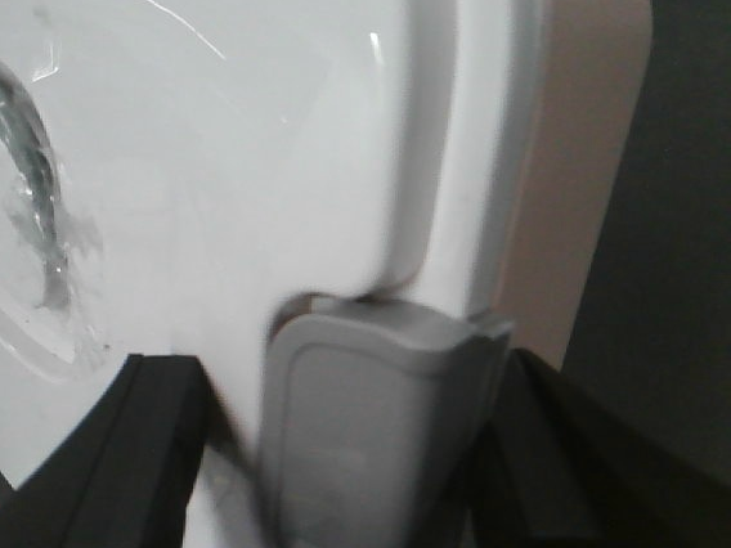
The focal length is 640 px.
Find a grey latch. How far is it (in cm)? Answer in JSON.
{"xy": [380, 389], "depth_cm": 7.9}
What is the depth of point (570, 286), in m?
0.100
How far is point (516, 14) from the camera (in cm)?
6.9
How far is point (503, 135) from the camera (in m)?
0.073
